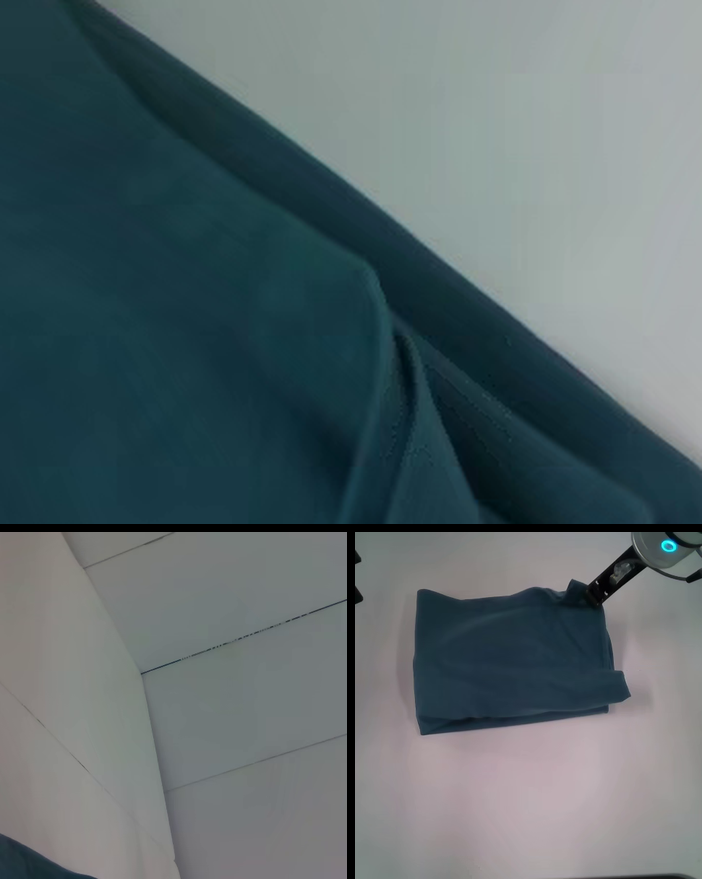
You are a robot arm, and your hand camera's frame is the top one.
<question>At what distance from the camera does the shirt at pixel (5, 359) appear?
1: 0.272 metres
2: 0.176 metres
3: 0.113 metres
4: 0.420 metres</question>
<answer>1</answer>
<question>What's the camera's distance to the spot at (614, 178)?
1: 0.324 metres
2: 0.196 metres
3: 0.537 metres
4: 0.889 metres</question>
<answer>1</answer>
<question>Give the 3D distance separating the shirt at pixel (5, 359) and the spot at (66, 76).
1: 0.048 metres
2: 0.176 metres
3: 0.114 metres
4: 0.074 metres</question>
<answer>4</answer>
<question>Tell me the distance between the camera and the spot at (563, 484).
1: 0.141 metres
2: 0.278 metres</question>
<answer>2</answer>
<question>Estimate the distance that separates the spot at (614, 178) and the spot at (395, 168).
1: 0.099 metres
2: 0.056 metres</question>
<answer>2</answer>
